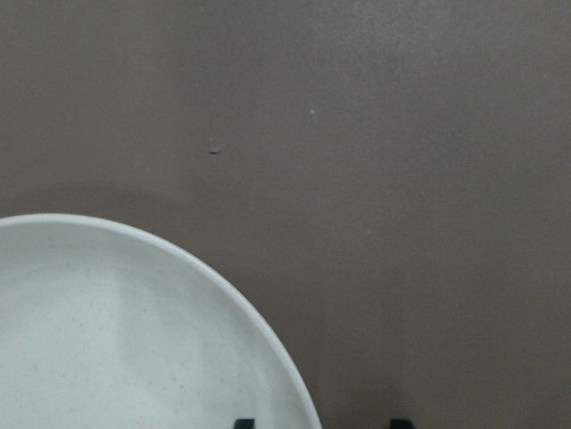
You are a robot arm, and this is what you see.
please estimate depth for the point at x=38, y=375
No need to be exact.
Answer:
About 18 centimetres
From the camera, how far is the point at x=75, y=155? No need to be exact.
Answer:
About 19 centimetres
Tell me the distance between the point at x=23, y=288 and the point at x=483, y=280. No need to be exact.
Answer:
About 19 centimetres
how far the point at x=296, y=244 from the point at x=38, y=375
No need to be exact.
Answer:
About 13 centimetres
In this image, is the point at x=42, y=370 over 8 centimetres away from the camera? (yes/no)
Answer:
Yes
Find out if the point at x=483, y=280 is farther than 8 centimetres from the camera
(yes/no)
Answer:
Yes
